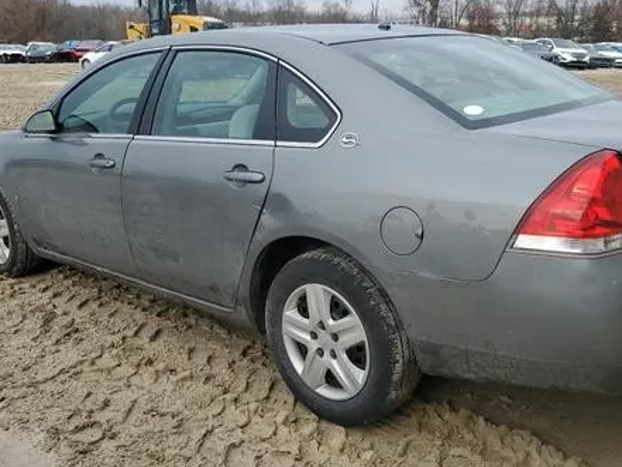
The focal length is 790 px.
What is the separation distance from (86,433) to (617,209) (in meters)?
2.18

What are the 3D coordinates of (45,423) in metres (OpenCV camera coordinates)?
(-1.09, 0.78, 3.29)

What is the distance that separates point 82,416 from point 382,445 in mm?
1260

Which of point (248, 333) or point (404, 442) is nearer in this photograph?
point (404, 442)

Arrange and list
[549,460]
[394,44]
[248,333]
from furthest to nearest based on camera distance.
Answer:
1. [248,333]
2. [394,44]
3. [549,460]

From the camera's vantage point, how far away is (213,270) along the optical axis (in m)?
3.46

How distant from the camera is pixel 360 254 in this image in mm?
2846

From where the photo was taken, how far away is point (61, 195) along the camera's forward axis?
4.29 metres

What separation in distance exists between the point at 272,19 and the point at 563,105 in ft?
243

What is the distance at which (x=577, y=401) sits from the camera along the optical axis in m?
3.27

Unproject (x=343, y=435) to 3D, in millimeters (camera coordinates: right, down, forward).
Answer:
(127, 788, 3113)

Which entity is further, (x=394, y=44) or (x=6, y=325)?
(x=6, y=325)

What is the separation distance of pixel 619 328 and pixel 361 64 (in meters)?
1.43

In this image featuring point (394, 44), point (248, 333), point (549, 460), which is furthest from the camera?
point (248, 333)

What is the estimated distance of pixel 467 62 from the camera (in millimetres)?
3473

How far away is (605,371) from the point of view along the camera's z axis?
8.11 feet

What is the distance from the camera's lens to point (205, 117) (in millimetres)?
3664

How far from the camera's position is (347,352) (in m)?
3.07

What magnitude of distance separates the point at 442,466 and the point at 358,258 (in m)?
0.81

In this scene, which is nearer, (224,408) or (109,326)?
(224,408)

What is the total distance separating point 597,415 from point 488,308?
3.11 feet

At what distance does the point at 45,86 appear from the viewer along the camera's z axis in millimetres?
24851

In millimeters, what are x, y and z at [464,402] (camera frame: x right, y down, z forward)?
(640, 704, 3300)
